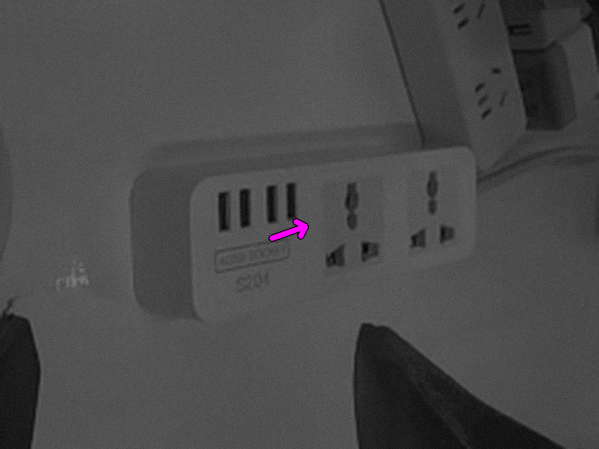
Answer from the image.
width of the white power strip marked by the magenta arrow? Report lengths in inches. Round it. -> 2in
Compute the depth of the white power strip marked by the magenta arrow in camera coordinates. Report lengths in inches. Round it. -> 13in
